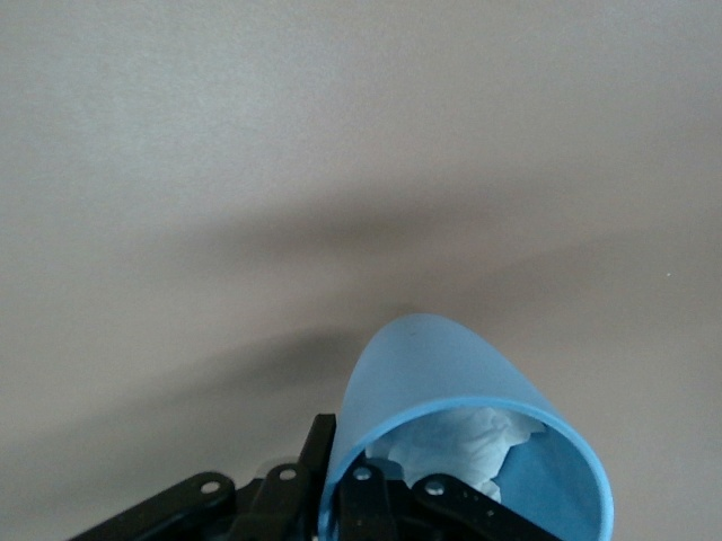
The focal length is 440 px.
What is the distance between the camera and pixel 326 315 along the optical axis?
0.866ft

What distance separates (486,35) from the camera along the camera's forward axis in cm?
23.8

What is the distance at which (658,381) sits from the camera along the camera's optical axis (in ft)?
1.061

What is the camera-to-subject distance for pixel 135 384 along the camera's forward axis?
0.835ft

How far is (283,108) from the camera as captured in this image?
23.0cm

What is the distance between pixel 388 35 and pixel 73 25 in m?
0.152

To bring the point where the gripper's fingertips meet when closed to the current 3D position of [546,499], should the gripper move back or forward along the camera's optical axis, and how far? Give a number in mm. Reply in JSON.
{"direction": "back", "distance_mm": 22}

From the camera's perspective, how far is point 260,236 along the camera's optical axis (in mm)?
245

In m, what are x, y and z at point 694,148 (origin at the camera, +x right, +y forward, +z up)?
(0.212, 0.278, 0.082)

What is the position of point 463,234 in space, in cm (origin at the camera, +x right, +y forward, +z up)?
(6.0, 26.6, 2.5)

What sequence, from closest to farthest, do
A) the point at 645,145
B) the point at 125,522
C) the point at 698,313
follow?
the point at 125,522 → the point at 645,145 → the point at 698,313

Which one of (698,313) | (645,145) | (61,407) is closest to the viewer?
(61,407)

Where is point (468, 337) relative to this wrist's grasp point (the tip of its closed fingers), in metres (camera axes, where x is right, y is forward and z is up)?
(0.059, 0.040, 0.033)

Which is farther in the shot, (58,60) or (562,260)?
(562,260)

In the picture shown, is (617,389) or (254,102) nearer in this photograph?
(254,102)

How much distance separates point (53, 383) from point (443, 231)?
24.1 centimetres

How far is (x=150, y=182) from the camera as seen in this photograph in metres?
0.228

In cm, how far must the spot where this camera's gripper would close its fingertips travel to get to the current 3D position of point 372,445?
1.4

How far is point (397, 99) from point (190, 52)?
10.8 centimetres

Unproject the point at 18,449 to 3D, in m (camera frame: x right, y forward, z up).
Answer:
(-0.201, 0.252, -0.101)

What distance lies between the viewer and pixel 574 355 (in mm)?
304

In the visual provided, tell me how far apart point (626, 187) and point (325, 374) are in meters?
0.225

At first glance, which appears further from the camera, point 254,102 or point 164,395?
point 164,395

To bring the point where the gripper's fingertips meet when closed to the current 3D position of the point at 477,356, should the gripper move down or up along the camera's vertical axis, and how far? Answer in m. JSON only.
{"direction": "up", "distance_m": 0.032}

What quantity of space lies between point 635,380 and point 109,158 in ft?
1.214

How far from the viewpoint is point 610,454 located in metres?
0.334

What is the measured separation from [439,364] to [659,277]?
241mm
